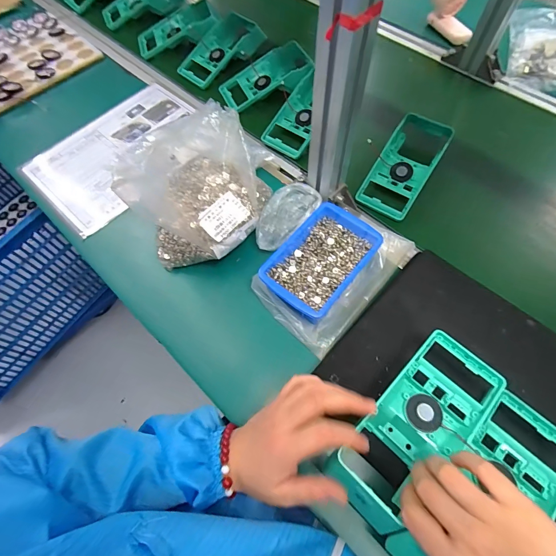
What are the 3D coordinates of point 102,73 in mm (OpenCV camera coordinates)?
(-366, -426, 686)

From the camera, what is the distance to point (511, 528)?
224 mm

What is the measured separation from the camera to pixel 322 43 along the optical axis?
307mm

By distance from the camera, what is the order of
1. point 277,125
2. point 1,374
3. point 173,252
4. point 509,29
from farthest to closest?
point 1,374
point 509,29
point 277,125
point 173,252

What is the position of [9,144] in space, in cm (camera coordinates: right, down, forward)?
(-49.5, -24.7, 60.7)

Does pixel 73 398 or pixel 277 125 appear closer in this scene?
pixel 277 125

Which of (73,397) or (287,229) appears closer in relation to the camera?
(287,229)

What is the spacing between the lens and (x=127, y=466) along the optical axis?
320mm

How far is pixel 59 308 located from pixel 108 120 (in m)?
0.623

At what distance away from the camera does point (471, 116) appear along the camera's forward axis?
0.663 m

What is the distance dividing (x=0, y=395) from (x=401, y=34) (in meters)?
1.378

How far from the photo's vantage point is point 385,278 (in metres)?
0.443

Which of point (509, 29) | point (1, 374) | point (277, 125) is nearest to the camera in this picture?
point (277, 125)

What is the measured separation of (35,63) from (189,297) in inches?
24.06

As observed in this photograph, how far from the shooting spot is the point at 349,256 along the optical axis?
43.8 centimetres

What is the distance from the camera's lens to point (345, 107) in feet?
1.151

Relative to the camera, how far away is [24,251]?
78.7 cm

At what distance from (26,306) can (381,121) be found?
1000 mm

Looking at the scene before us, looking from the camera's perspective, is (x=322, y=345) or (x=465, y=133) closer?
(x=322, y=345)

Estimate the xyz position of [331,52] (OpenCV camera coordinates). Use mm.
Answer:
(50, -211, 308)

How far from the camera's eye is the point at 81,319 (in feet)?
3.547

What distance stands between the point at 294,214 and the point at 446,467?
0.340 meters

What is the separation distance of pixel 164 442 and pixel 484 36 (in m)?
0.804
